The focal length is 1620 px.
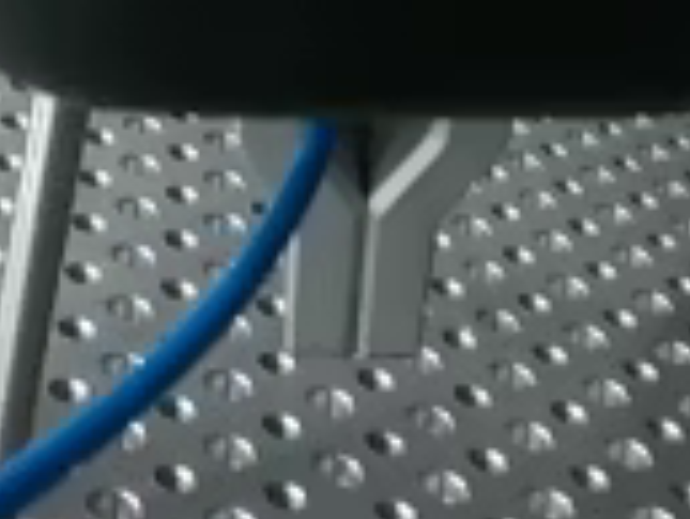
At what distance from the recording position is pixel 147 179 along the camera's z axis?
1.206 ft

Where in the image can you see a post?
(18, 313)

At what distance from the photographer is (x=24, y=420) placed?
23.3 cm

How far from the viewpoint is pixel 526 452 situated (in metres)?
0.316

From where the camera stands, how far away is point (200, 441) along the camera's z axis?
11.49 inches

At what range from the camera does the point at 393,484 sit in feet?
0.972

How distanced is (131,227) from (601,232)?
0.121m

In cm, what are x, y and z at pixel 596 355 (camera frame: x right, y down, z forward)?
(5.3, 2.1, 35.2)

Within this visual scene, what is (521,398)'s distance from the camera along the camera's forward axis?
1.086 ft

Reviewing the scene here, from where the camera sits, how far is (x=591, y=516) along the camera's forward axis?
0.303m

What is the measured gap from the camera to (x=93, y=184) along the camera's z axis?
366mm

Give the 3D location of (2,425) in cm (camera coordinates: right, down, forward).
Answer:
(-4.9, 2.4, 23.2)
